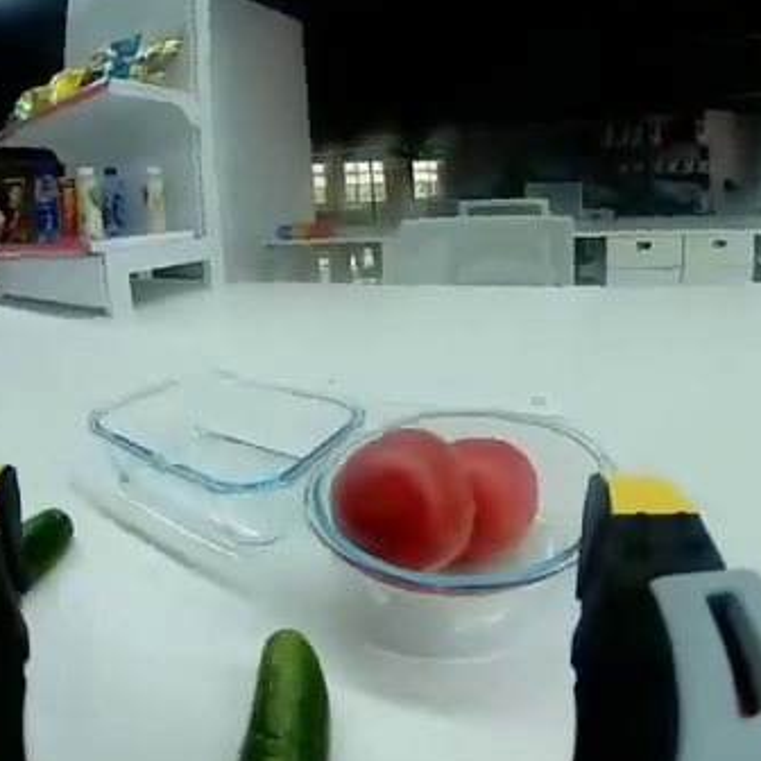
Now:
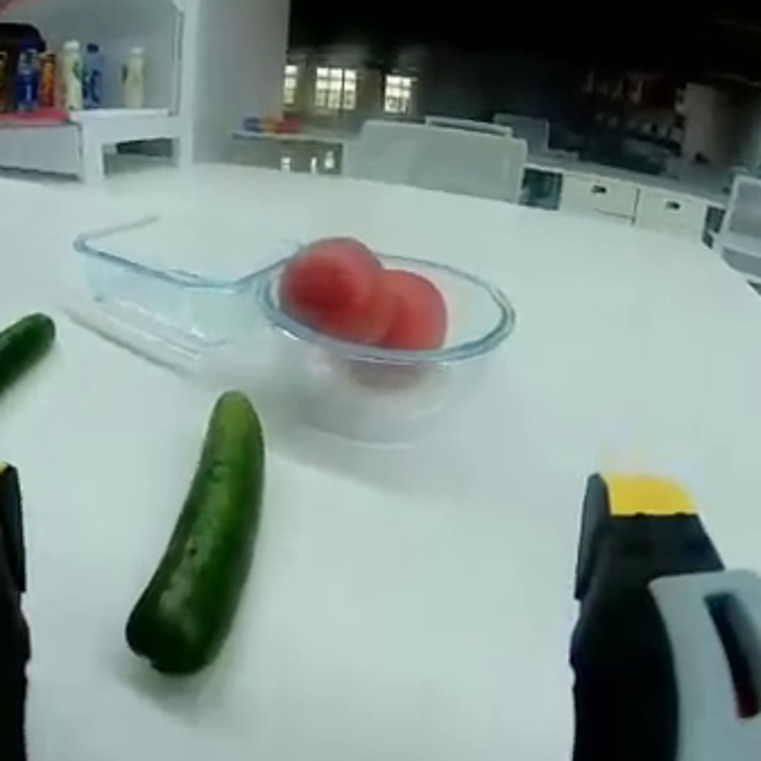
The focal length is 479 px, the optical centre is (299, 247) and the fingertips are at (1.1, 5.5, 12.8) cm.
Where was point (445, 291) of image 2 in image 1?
[528, 452]
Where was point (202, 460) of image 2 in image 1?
[253, 723]
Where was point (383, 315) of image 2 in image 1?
[460, 520]
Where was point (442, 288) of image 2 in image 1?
[525, 449]
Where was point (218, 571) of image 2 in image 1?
out of view
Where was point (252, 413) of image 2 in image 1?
[310, 657]
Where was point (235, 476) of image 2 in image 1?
[293, 750]
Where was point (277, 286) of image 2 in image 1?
[329, 494]
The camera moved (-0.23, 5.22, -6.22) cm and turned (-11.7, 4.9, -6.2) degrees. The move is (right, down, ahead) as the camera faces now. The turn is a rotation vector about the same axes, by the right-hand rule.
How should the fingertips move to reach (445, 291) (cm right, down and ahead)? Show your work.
Match in image 1: (528, 452)
Lens distortion: too large to triangulate
Depth by eye ≈ 35.5 cm
Right of the camera ≈ 11.2 cm
Down from the camera ≈ 3.4 cm
Offset = (right, down, depth) - fingertips = (11.2, 3.4, 35.5) - (1.1, 5.5, 12.8) = (10.1, -2.1, 22.7) cm
Between the fingers? no
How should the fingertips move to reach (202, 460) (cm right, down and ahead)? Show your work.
Match in image 1: (253, 723)
Lens distortion: too large to triangulate
Depth by eye ≈ 20.3 cm
Right of the camera ≈ -4.5 cm
Down from the camera ≈ 9.9 cm
Offset = (right, down, depth) - fingertips = (-4.5, 9.9, 20.3) - (1.1, 5.5, 12.8) = (-5.6, 4.4, 7.5) cm
Between the fingers? no
